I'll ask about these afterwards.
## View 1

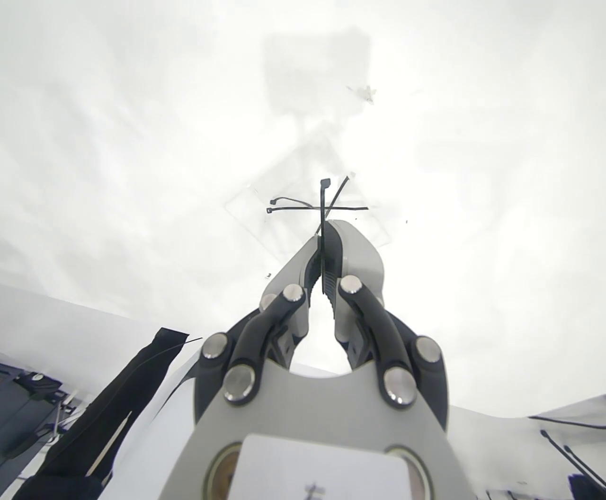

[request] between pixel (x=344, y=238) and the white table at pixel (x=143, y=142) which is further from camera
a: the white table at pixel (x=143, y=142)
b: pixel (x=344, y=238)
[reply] a
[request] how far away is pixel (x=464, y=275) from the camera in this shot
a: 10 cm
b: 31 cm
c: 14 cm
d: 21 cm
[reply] d
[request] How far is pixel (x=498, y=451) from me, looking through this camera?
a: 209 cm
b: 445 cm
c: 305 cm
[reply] a
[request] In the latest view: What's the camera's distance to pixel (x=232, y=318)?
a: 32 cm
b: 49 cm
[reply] a
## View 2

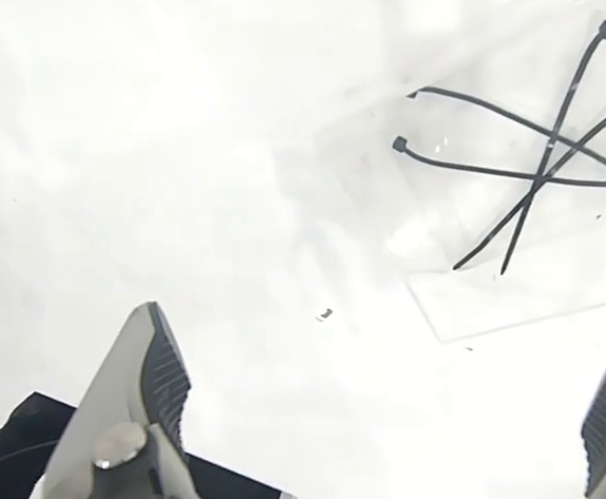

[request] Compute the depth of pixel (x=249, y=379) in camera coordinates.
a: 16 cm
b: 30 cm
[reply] b
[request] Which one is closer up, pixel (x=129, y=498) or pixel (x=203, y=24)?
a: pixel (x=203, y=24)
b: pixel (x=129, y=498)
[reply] b
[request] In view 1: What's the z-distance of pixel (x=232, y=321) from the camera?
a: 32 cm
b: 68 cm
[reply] a
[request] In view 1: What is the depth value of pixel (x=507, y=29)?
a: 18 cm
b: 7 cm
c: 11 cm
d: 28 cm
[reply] c
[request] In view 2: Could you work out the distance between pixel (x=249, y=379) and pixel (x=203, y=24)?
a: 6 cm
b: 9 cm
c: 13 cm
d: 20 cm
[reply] d
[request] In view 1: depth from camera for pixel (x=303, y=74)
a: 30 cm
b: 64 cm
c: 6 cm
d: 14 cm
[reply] d
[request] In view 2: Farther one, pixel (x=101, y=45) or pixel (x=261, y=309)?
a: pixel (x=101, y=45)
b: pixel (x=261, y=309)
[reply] b
